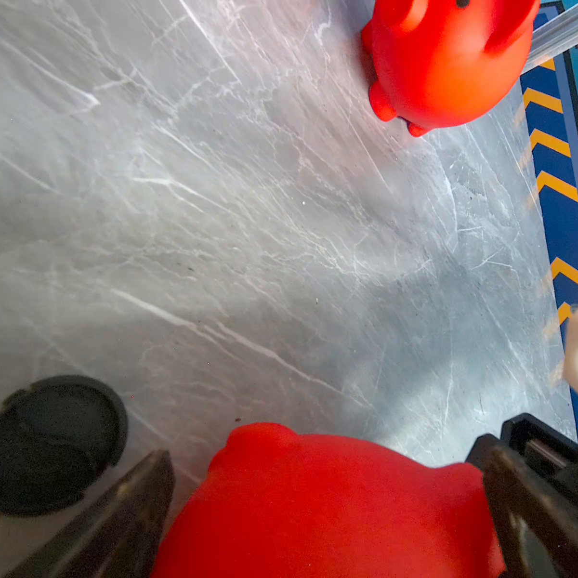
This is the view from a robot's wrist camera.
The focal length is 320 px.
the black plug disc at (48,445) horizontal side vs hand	Left
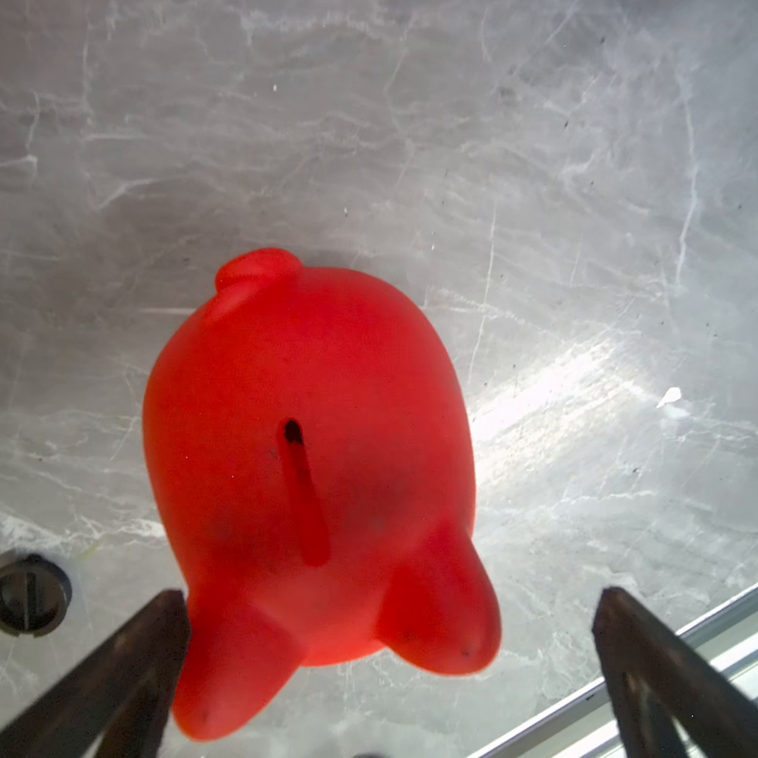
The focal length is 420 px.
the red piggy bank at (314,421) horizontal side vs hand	Left
